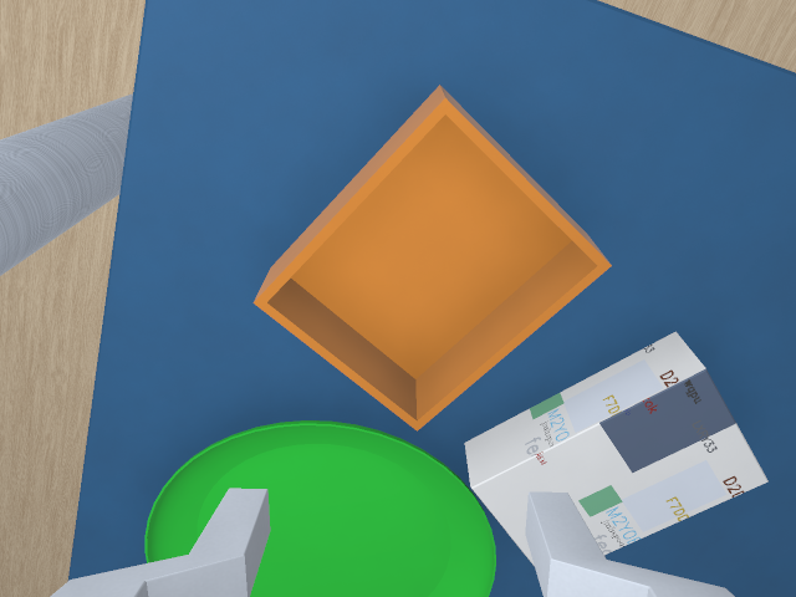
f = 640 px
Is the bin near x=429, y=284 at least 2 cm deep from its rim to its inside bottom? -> Yes.
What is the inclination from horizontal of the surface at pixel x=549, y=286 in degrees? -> 90°.
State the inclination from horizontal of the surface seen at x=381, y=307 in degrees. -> 0°.
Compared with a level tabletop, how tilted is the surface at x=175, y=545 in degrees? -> 22°.
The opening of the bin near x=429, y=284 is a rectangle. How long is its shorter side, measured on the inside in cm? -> 12 cm.
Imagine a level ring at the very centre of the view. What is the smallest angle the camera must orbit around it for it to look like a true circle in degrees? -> 25°.
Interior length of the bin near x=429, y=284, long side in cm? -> 14 cm.
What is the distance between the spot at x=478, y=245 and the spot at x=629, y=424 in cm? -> 14 cm.
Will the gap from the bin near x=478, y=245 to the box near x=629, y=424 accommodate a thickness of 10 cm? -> No.
